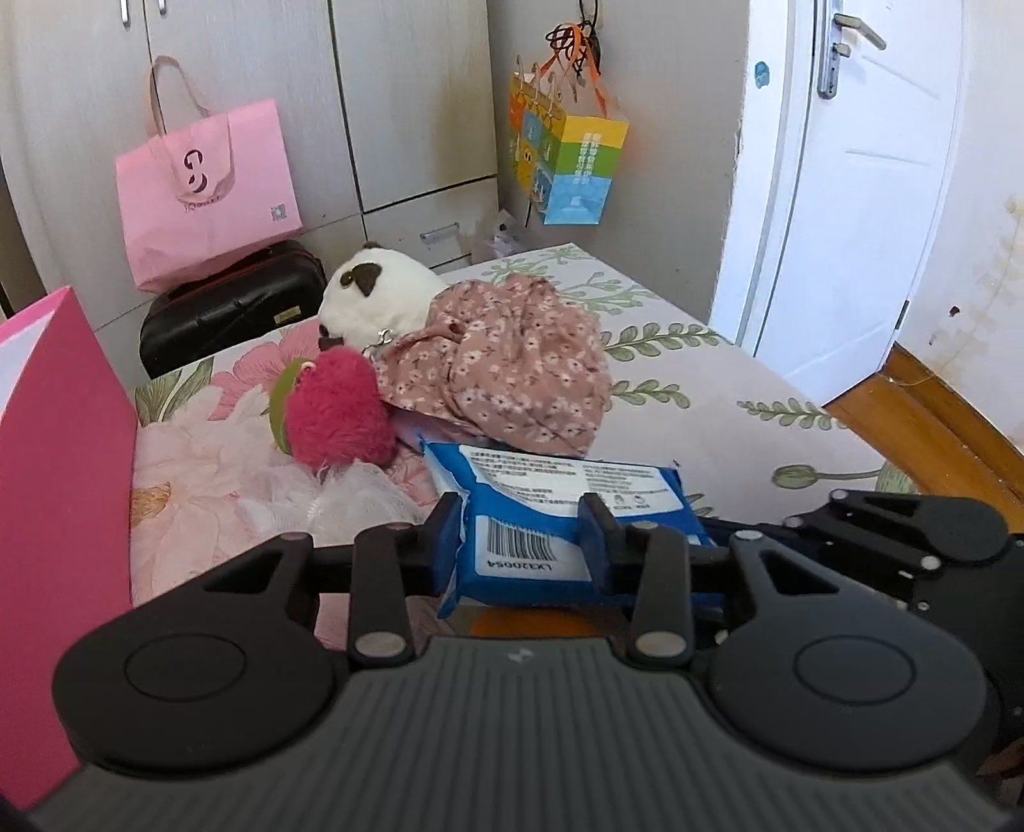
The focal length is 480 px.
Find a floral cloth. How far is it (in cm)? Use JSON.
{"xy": [506, 362], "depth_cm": 18.4}
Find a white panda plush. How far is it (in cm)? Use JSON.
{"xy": [382, 290], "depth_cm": 24.3}
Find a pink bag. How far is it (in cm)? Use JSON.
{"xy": [204, 194], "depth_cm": 60.9}
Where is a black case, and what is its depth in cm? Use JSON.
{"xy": [275, 287], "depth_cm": 69.2}
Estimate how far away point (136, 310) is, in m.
0.71
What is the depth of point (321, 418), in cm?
18.9
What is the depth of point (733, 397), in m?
0.27
